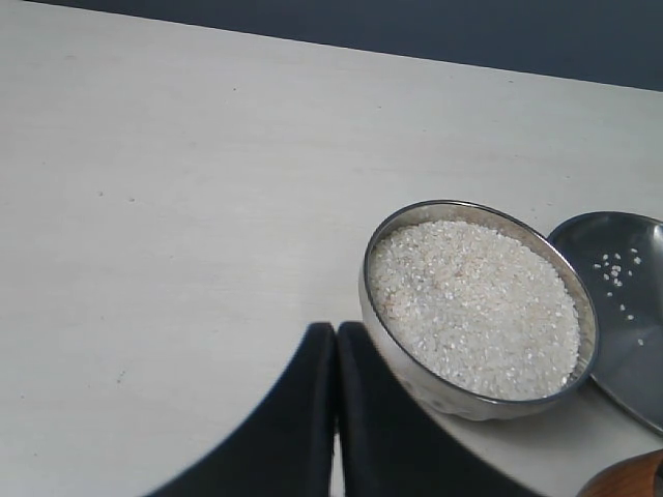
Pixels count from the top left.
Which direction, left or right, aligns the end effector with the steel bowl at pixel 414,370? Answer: right
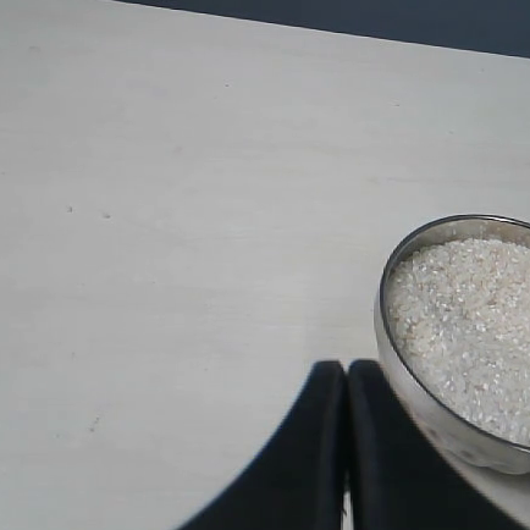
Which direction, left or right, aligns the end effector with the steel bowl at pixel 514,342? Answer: right
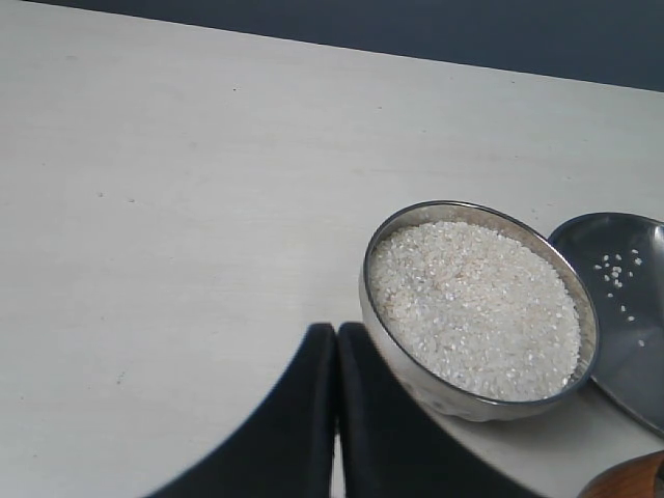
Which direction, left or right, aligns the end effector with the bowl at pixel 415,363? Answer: right
